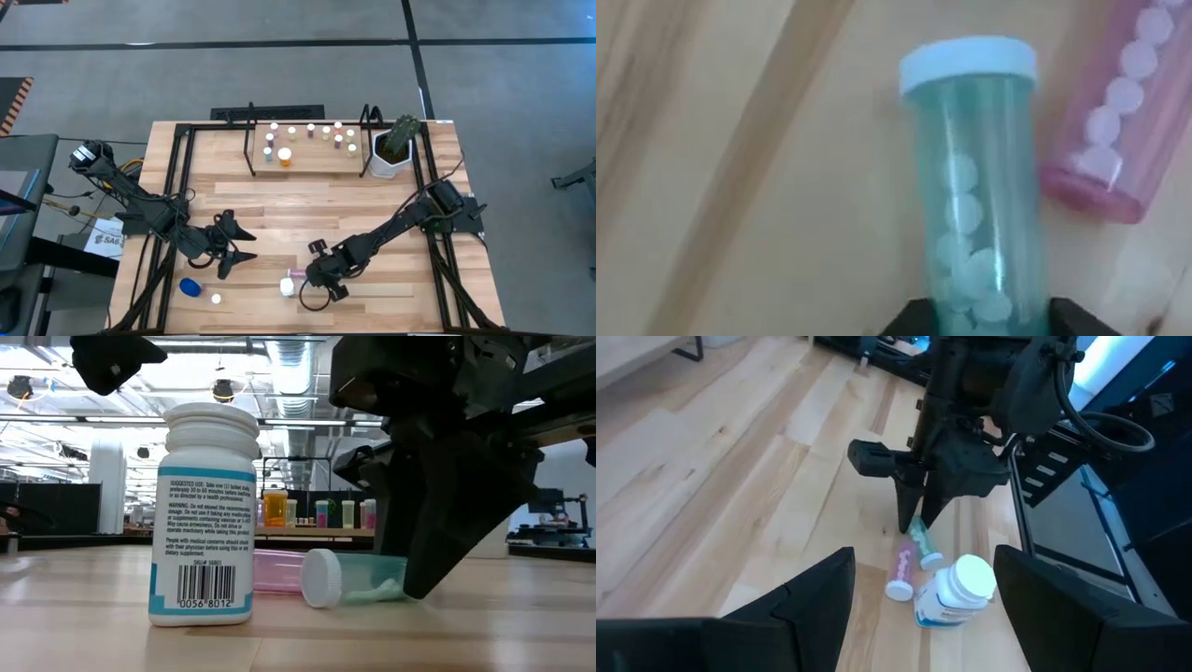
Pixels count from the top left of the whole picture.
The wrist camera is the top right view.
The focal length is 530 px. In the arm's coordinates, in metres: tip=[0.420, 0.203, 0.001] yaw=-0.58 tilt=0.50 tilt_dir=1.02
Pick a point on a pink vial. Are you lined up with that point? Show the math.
Pink vial: pixel (1153, 70)
Where the gripper would land: (983, 323)
Offset right in the picture ≈ 0.036 m
Offset up in the picture ≈ 0.052 m
Picture right, in the arm's axes = (cos(yaw), sin(yaw)) = (cos(-0.58), sin(-0.58)) = (0.836, -0.548)
Picture up, in the arm's axes = (-sin(yaw), cos(yaw)) = (0.548, 0.836)
Move = offset right × picture right + offset up × picture up = 0.036 × (0.836, -0.548) + 0.052 × (0.548, 0.836) = (0.059, 0.024) m
New position = tip + move = (0.420, 0.203) + (0.059, 0.024) = (0.479, 0.227) m
Length of the move = √(0.059² + 0.024²) = 0.064 m
Lined up (within 0.02 m)? 0.064 ≥ 0.02, so no
